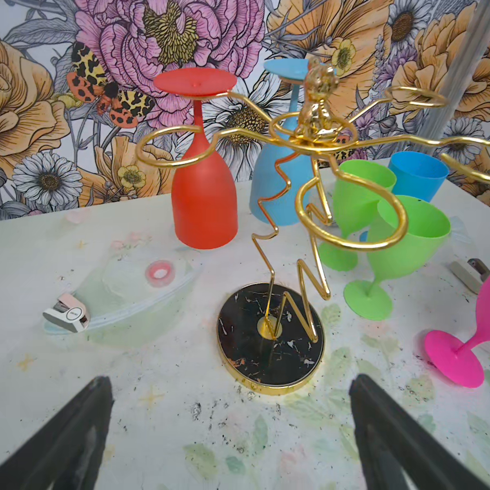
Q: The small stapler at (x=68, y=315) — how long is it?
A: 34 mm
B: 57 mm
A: B
